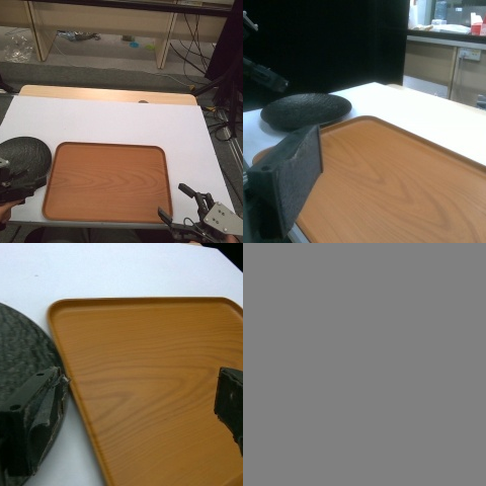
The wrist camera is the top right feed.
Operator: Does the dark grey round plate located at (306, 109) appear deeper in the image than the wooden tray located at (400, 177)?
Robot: yes
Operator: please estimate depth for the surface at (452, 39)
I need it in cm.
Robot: 116.1 centimetres
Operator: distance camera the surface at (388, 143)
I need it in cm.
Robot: 42.4 centimetres
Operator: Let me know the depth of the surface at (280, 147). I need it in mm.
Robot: 78 millimetres
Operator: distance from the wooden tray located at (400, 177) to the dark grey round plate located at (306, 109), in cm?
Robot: 33.5 centimetres
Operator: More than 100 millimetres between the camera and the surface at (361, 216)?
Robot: yes
